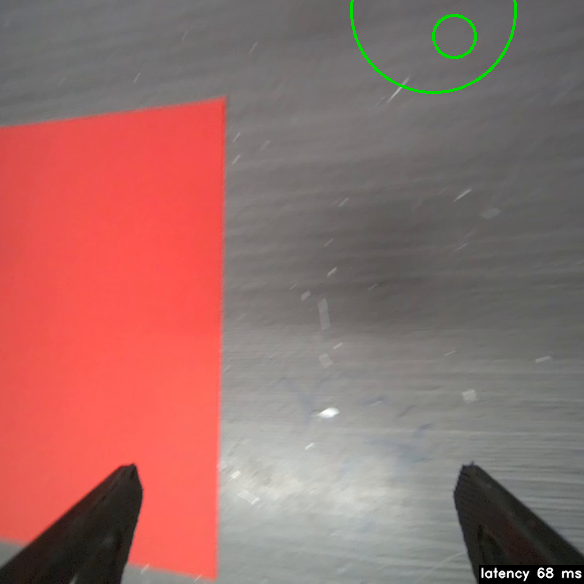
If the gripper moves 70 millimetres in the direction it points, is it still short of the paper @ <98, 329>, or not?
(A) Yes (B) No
A
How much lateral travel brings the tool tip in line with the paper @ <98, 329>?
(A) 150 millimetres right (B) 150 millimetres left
B
